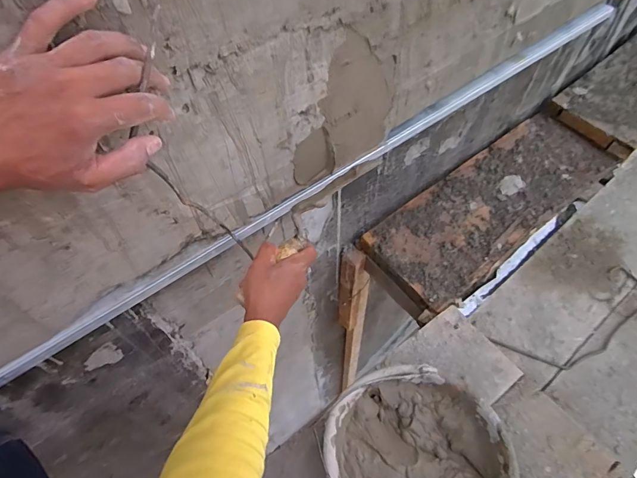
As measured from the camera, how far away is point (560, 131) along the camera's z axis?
1.154 metres

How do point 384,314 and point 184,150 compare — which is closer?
point 184,150

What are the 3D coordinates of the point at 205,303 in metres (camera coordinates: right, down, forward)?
(-0.226, 0.129, 0.782)

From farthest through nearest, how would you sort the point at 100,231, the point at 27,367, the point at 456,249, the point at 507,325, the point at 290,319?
the point at 290,319 > the point at 456,249 > the point at 507,325 > the point at 27,367 > the point at 100,231

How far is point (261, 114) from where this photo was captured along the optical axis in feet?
1.655

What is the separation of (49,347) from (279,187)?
1.281 ft

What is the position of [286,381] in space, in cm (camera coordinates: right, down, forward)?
(-12.2, 53.1, 145.8)

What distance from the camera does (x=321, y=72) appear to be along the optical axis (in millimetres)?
522

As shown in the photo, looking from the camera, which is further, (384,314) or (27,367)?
(384,314)

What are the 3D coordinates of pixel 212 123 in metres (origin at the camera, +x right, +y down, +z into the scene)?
(-0.124, -0.134, 0.468)

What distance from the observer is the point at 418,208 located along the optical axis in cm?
100.9

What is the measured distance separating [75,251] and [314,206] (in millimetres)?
297

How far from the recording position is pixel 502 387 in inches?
28.59

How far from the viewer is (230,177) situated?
53.6 centimetres

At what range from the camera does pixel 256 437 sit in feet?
1.279

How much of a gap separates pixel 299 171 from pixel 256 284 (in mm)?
210

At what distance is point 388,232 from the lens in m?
0.969

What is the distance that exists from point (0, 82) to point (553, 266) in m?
1.008

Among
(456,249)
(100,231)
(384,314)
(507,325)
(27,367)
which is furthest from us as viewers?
(384,314)

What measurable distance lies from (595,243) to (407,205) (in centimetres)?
44.1

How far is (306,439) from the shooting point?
2.273 ft
